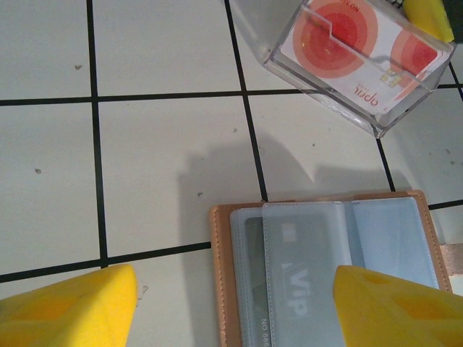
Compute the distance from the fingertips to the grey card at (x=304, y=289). About 89 millimetres straight-line.
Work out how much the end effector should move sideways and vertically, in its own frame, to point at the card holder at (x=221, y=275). Go 7 millimetres to the left and 51 millimetres down.
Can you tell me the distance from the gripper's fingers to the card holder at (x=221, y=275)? 72 millimetres, roughly.
